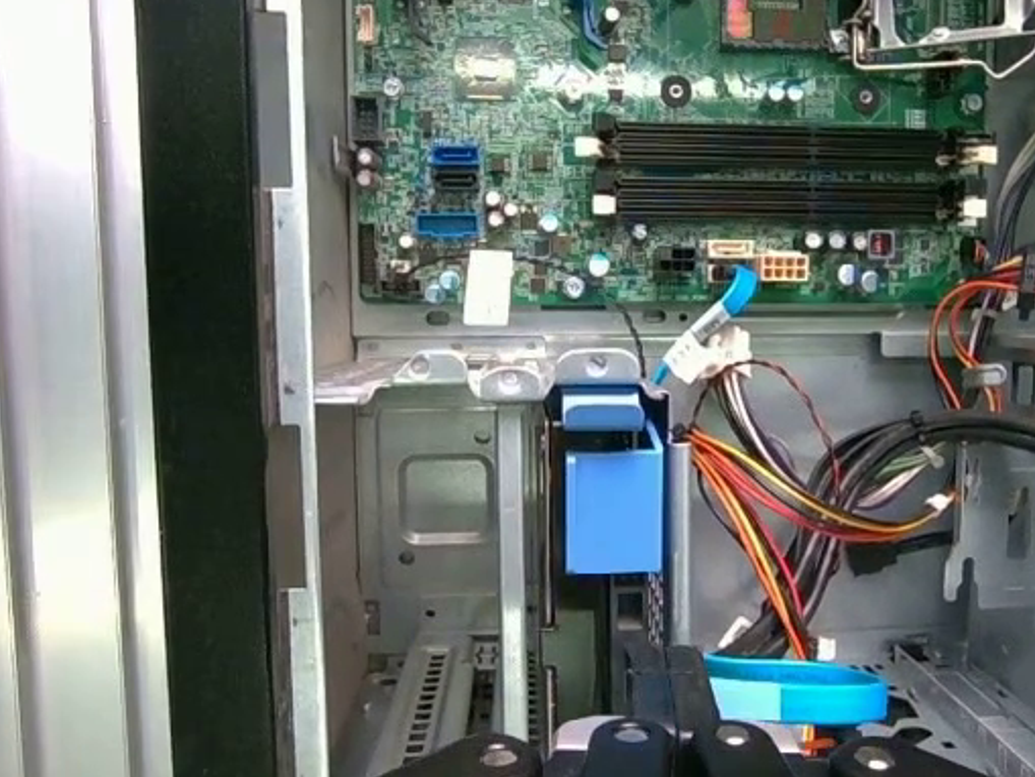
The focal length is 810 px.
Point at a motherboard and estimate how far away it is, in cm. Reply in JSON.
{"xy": [606, 82], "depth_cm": 30.2}
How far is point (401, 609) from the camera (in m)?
0.322
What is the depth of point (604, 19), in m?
0.295
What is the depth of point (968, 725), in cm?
27.7
